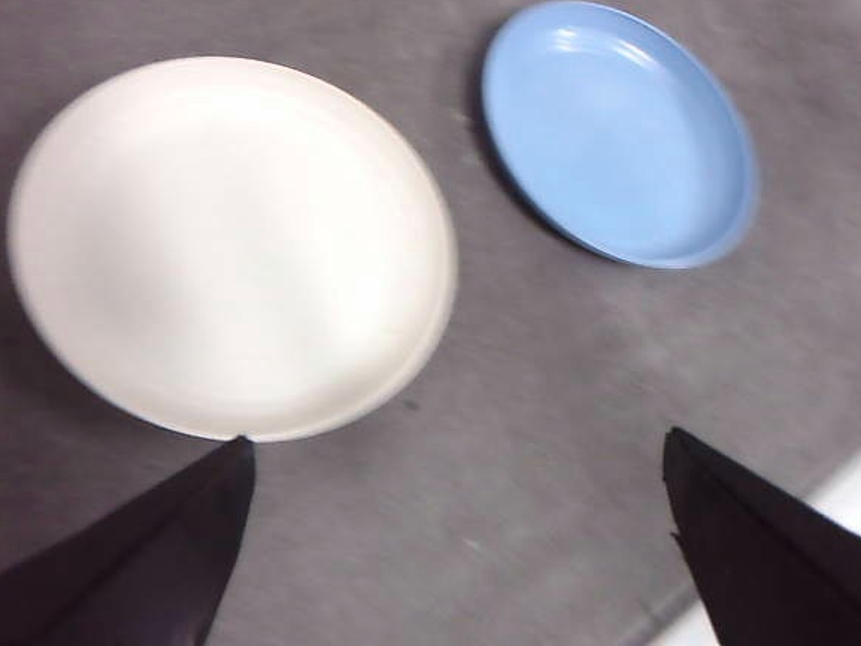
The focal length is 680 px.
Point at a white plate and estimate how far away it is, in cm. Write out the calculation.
Pixel: (233, 257)
Edges: (10, 240), (456, 256)
Apparent span = √((456 - 10)² + (256 - 240)²) = 446 px
Physical span ≈ 21.1 cm
Depth = focal length · physical span / apparent span = 680 · 21.1 / 446 = 32.2 cm
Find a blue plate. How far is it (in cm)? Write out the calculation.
Pixel: (618, 135)
Edges: (506, 23), (730, 248)
Apparent span = √((730 - 506)² + (248 - 23)²) = 317 px
Physical span ≈ 20.8 cm
Depth = focal length · physical span / apparent span = 680 · 20.8 / 317 = 44.6 cm
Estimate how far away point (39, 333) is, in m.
0.304
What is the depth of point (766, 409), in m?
0.433
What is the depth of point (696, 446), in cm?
11.1
